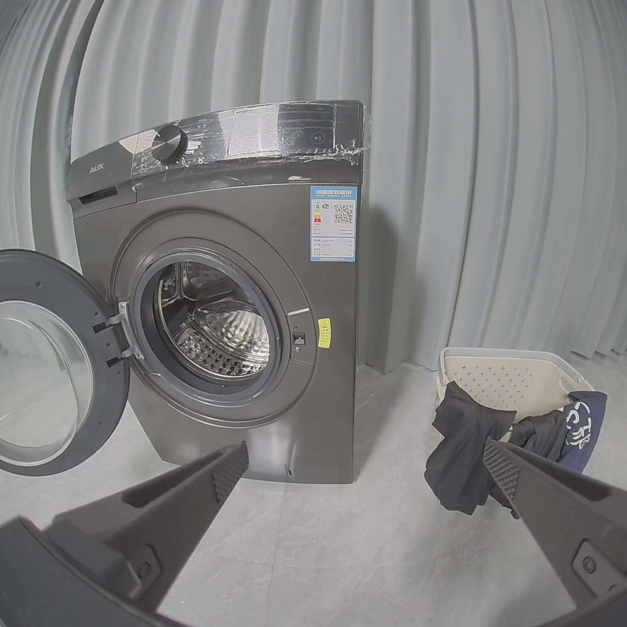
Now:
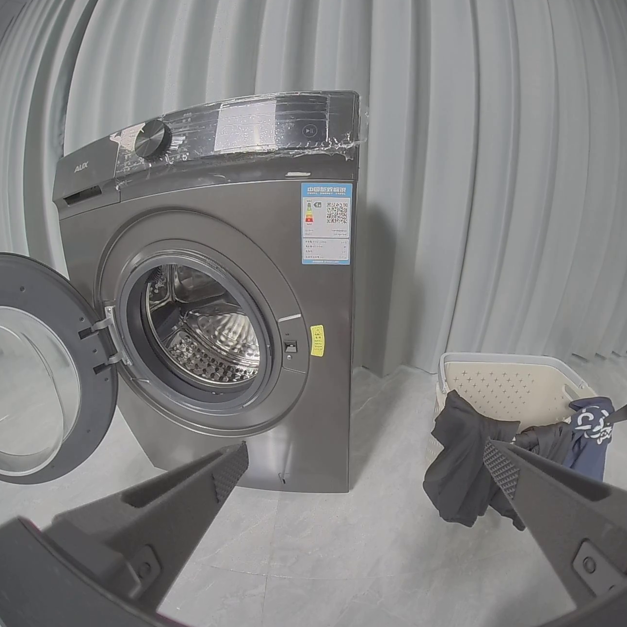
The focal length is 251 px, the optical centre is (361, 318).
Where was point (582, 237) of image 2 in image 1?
[580, 236]
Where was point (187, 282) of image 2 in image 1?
[196, 280]
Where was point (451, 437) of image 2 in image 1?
[451, 426]
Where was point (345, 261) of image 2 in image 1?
[351, 258]
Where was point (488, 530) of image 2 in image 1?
[488, 520]
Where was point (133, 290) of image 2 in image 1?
[147, 286]
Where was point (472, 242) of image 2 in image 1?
[471, 241]
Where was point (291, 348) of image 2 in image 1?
[299, 340]
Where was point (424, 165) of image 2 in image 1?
[424, 166]
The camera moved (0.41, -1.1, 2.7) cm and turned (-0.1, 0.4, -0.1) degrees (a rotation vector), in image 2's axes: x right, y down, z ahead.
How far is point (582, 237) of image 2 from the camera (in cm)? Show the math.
In image 1: (580, 236)
Lens distortion: too large to triangulate
Depth by eye ≈ 93.9 cm
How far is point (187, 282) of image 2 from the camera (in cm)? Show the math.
In image 1: (196, 280)
Lens distortion: too large to triangulate
Depth by eye ≈ 64.6 cm
